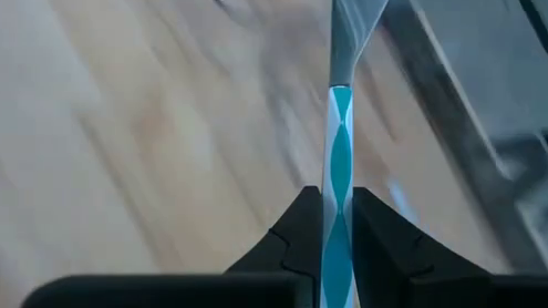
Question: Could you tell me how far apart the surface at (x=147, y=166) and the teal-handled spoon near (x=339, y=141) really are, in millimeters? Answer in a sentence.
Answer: A straight line from the surface at (x=147, y=166) to the teal-handled spoon near (x=339, y=141) would be 187 mm long.

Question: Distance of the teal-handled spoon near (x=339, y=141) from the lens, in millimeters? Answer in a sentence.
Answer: The depth at the teal-handled spoon near (x=339, y=141) is 90 mm.

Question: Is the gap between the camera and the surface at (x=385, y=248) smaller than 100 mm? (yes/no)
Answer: Yes

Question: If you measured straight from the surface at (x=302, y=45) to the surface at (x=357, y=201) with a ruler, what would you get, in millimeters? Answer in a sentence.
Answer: Measured point to point, the surface at (x=302, y=45) and the surface at (x=357, y=201) are 217 mm apart.

